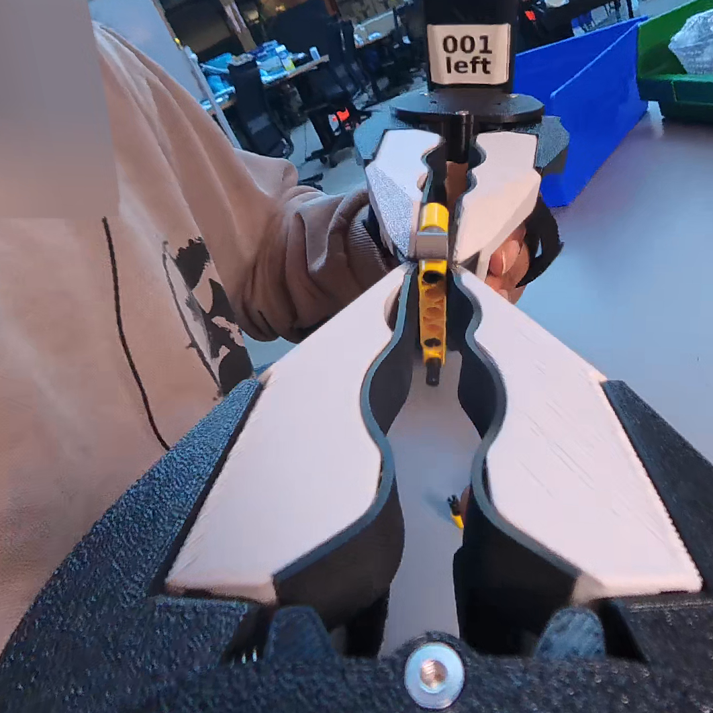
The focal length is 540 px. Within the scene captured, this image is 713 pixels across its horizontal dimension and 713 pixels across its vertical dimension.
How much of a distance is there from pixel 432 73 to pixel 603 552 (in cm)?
25.8

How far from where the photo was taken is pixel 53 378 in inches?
9.43

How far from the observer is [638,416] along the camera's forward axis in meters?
0.08

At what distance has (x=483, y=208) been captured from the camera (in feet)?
0.55

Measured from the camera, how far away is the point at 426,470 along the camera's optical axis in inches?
11.34

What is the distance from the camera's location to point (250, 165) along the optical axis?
0.43 m

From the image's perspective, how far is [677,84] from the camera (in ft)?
1.59

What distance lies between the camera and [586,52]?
0.61 meters

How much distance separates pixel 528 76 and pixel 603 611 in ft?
2.51

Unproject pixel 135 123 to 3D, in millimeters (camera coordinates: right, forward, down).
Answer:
(-124, 334, -138)

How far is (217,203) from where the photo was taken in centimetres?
39.1

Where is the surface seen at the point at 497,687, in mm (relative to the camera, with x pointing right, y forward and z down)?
(14, 51, 31)

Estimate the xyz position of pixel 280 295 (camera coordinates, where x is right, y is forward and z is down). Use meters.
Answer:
(-0.050, 0.411, -0.047)

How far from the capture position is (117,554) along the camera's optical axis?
0.241ft
